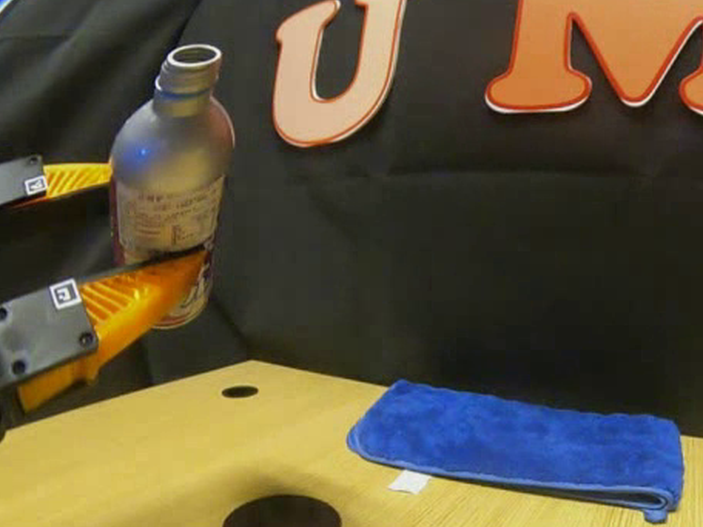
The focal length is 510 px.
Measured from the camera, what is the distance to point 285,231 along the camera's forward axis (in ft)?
2.47

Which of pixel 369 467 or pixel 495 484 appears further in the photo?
pixel 369 467

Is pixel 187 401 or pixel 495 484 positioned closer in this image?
pixel 495 484

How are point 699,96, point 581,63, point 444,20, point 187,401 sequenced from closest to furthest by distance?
point 699,96
point 581,63
point 444,20
point 187,401

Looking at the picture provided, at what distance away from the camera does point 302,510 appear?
34.1 cm

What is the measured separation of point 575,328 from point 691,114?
28.8 centimetres

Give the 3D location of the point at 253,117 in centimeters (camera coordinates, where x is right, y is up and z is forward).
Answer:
(-18.3, 27.5, 78.9)

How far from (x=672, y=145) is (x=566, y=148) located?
4.34 inches

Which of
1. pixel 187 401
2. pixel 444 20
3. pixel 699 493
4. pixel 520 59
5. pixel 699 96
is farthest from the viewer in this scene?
pixel 187 401

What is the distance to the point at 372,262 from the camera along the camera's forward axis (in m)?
0.65

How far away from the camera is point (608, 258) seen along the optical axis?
0.45 meters

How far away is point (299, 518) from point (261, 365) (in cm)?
49.9

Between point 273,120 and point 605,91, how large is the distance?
494 millimetres

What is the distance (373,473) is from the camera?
40.1cm

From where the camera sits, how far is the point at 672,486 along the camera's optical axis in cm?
28.1

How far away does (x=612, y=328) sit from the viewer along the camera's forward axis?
45.2 centimetres

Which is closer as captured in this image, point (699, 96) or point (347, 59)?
point (699, 96)

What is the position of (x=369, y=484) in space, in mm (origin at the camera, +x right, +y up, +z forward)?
(4, -207, 380)

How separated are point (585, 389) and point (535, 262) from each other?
0.558ft

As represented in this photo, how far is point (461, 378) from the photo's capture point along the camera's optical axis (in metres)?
0.58

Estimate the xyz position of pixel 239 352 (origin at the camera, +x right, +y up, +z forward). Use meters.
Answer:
(-0.208, -0.164, 0.869)

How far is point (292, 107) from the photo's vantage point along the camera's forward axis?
0.73m

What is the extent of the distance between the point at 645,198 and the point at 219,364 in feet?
2.35
